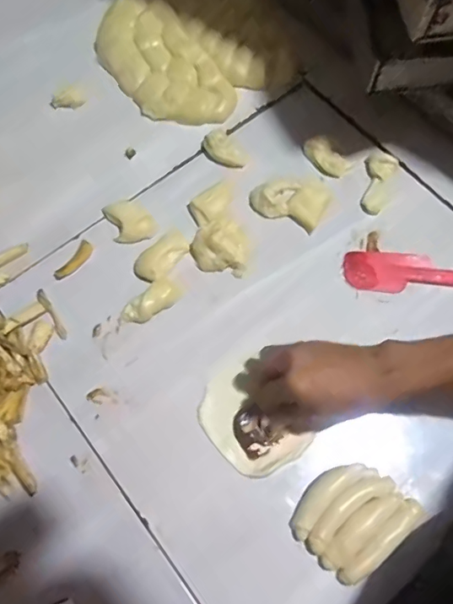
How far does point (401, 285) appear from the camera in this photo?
1.804 feet

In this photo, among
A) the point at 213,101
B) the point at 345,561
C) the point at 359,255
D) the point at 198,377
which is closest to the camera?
the point at 345,561

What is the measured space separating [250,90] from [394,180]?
224 mm

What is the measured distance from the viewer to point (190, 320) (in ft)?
1.72

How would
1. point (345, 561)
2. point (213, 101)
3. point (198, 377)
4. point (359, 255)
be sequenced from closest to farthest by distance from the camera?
point (345, 561) → point (198, 377) → point (359, 255) → point (213, 101)

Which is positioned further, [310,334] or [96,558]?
[310,334]

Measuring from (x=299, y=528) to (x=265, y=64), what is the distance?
558 mm

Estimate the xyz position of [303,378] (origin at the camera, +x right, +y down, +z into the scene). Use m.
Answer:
(0.065, 0.065, 0.407)

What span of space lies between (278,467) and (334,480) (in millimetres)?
55

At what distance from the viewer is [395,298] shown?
54.4 cm

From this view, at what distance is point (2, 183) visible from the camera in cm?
87.0

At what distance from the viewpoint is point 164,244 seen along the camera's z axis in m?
0.56

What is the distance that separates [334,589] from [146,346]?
295mm

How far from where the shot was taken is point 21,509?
1.482ft

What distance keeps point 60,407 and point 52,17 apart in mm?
740

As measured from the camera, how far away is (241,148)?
1.994 feet

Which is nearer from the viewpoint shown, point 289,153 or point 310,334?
point 310,334

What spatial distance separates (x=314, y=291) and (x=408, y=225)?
0.14 meters

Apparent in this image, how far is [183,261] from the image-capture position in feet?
1.79

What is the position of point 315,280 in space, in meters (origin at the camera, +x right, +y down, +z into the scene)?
(0.102, -0.025, 0.550)

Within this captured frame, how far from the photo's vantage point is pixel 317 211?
0.57 metres

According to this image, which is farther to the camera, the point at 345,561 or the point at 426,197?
the point at 426,197

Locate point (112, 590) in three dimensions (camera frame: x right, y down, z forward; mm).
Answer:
(-104, 264, 434)
